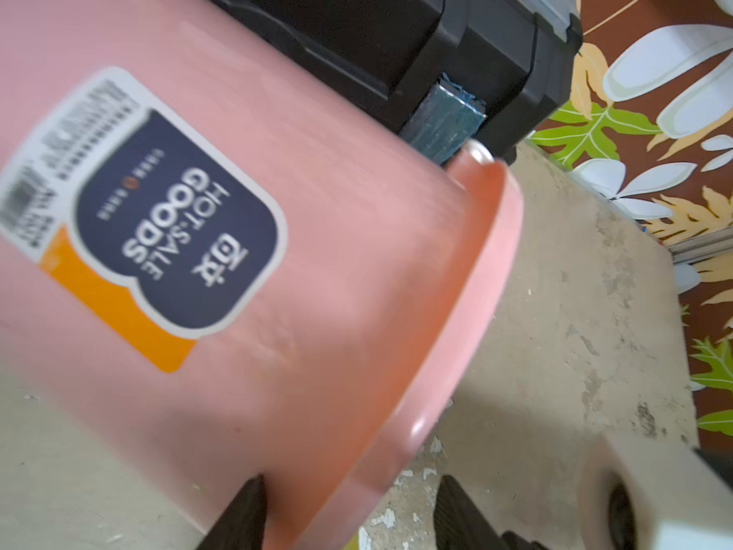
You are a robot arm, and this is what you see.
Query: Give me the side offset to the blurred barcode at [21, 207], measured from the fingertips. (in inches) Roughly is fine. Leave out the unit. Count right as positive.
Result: -3
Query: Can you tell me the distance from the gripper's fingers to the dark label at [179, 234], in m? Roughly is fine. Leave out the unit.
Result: 0.08
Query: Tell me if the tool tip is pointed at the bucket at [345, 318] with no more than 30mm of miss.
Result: No.
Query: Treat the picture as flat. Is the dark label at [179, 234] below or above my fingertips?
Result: Above.
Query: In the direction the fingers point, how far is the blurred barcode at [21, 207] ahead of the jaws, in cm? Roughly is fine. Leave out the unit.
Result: 3
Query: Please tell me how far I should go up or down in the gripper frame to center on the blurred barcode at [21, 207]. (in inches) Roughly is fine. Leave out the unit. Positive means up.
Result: 3
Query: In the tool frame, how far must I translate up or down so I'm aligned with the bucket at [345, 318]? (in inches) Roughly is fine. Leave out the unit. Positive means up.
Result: 2
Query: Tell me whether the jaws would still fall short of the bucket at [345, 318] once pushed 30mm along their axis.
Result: No.
